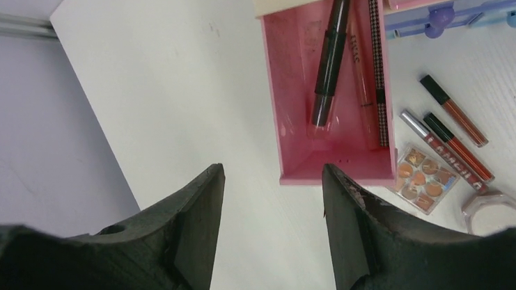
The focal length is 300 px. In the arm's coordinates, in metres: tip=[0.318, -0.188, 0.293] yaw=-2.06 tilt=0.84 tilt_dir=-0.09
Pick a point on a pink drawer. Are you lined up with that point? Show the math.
Pink drawer: pixel (293, 28)
Where the gripper would land if lowered vertically: (328, 137)
Gap right in the image ≈ -0.026 m
Gap up in the image ≈ 0.088 m
Image right, in the arm's axes = (cos(yaw), sin(yaw)) = (cos(-2.06), sin(-2.06)) = (-0.470, -0.883)
Image up, in the arm's axes = (-sin(yaw), cos(yaw)) = (0.883, -0.470)
Move = gap right × image right + gap up × image up = -0.026 × (-0.470, -0.883) + 0.088 × (0.883, -0.470) = (0.090, -0.018) m
Goal = tip + move = (0.318, -0.188) + (0.090, -0.018) = (0.408, -0.206) m
Length of the move = √(0.090² + (-0.018)²) = 0.092 m
Lined up (within 0.02 m)? 0.092 ≥ 0.02, so no
